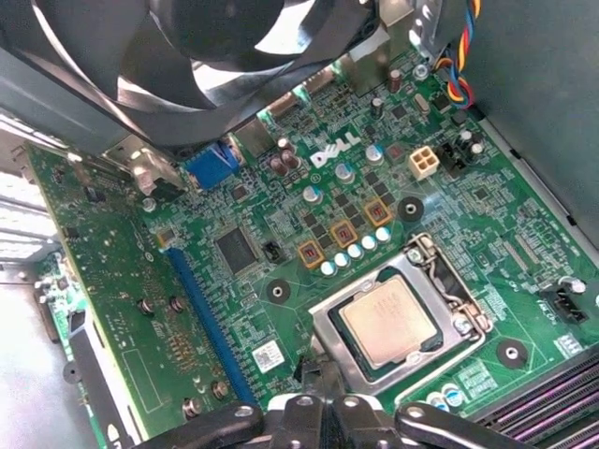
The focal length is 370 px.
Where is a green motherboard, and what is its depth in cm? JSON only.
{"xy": [250, 236], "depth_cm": 19.5}
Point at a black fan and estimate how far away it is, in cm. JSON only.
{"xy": [138, 50], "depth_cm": 10.7}
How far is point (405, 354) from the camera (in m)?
0.164
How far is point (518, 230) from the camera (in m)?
0.169
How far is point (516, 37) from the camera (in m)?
0.138
